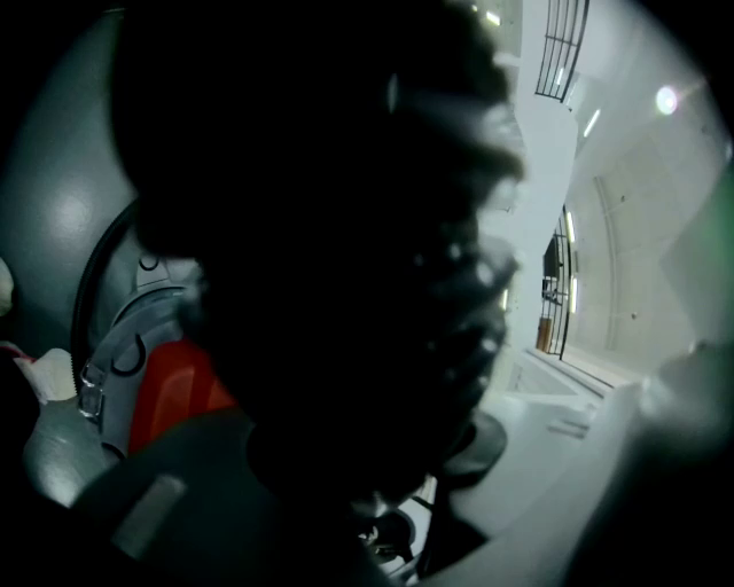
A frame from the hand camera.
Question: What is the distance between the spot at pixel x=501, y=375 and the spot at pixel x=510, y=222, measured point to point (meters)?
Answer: Roughly 3.75m in a straight line.

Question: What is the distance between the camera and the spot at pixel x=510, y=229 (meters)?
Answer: Somewhere near 2.15m.

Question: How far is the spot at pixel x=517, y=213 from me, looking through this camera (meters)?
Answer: About 2.06m.

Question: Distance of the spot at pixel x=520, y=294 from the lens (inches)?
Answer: That's 140in.

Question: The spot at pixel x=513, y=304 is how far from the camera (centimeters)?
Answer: It's 378cm away.

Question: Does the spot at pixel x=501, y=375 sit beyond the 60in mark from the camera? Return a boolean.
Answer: true

